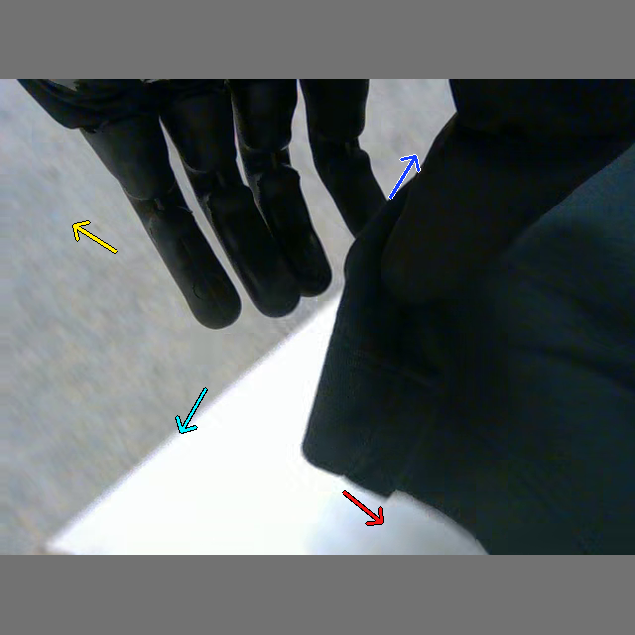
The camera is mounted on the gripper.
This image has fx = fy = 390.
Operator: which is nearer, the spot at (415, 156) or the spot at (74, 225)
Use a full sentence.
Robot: When the spot at (415, 156) and the spot at (74, 225) are compared by distance to the camera, the closer is the spot at (74, 225).
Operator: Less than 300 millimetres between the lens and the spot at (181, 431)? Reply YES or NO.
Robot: NO
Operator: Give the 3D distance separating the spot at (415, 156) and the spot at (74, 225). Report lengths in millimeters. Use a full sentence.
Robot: Measured point to point, the spot at (415, 156) and the spot at (74, 225) are 622 millimetres apart.
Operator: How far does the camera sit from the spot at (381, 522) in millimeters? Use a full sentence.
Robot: The camera sees the spot at (381, 522) at a depth of 265 millimetres.
